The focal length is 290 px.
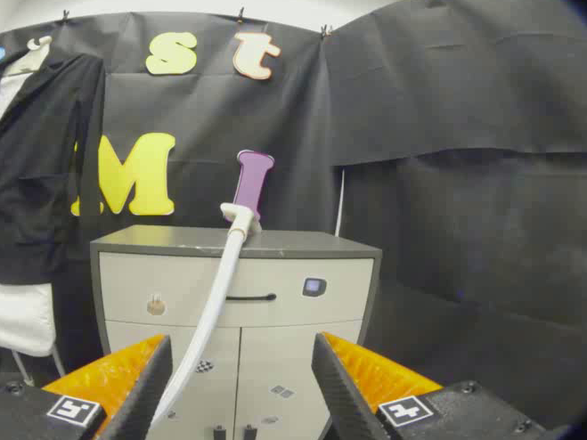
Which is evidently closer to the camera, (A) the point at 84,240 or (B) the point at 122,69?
(A) the point at 84,240

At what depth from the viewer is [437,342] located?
0.64 m

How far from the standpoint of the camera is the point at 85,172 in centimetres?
45.7

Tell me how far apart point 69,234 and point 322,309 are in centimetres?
52.3

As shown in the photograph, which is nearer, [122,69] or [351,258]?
[351,258]

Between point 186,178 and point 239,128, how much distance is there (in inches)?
10.77

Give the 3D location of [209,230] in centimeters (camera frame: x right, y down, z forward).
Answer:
(-20.2, 2.8, 67.5)

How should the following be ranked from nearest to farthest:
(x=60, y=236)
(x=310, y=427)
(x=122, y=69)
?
(x=60, y=236)
(x=310, y=427)
(x=122, y=69)

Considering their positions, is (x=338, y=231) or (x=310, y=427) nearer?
(x=310, y=427)

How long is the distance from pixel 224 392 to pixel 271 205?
2.422ft

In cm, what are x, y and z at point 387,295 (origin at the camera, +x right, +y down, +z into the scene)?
(30.0, 26.4, 83.9)

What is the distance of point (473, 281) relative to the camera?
1.910 feet

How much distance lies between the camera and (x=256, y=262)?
1.519 feet

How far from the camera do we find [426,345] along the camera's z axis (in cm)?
67.1

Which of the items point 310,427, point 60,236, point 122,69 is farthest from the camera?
point 122,69

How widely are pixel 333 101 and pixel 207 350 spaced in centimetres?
103.2

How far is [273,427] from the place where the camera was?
50.7 cm

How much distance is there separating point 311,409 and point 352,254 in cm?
43.4

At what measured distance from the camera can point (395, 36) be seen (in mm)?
699

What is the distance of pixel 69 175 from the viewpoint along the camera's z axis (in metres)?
0.44

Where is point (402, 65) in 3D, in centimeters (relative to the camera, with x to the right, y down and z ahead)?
(35.8, -53.9, 71.2)

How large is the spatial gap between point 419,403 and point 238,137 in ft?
3.27

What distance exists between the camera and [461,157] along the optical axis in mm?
611
